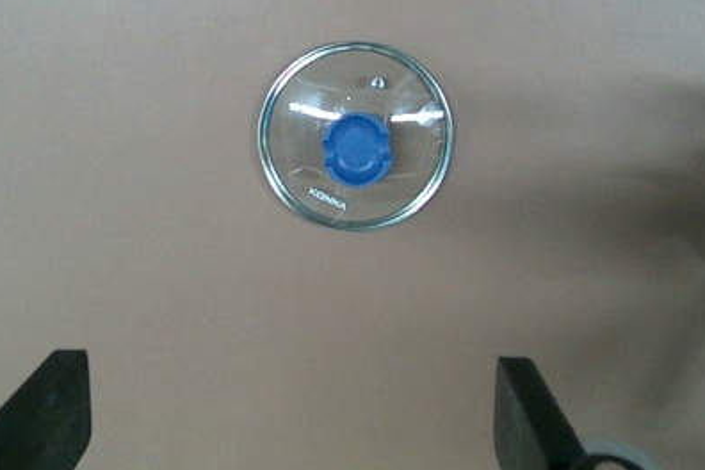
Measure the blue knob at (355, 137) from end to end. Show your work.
True size ≈ 6.0 cm
Opposite edges: (352, 112), (362, 185)
Size in the image = √((362 − 352)² + (185 − 112)²) = 74 px
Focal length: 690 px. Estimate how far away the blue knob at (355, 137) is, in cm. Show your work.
Distance from the camera = focal length × true size ÷ size in the image = 690 × 6.0 ÷ 74 = 55.9 cm
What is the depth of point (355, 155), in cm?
56.0
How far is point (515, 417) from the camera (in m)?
0.134
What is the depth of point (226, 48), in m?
0.605
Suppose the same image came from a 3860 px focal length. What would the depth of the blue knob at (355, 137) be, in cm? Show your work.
Distance from the camera = focal length × true size ÷ size in the image = 3860 × 6.0 ÷ 74 = 313.0 cm
